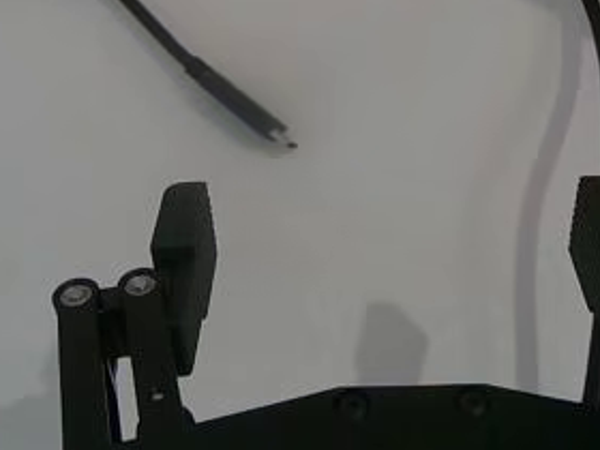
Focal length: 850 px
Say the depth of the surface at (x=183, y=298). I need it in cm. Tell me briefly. Seen from the camera, the surface at (x=183, y=298) lies at a depth of 15.4 centimetres.
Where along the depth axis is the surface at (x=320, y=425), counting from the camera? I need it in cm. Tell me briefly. The estimated depth of the surface at (x=320, y=425) from the camera is 11.2 centimetres.
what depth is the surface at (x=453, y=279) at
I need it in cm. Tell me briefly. From where the picture was taken, the surface at (x=453, y=279) is about 23.6 centimetres away.
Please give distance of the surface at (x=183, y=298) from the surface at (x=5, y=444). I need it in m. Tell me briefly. As the crow flies, the surface at (x=183, y=298) to the surface at (x=5, y=444) is 0.100 metres.
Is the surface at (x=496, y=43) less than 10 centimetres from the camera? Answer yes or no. No.
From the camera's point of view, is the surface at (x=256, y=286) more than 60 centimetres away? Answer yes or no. No.
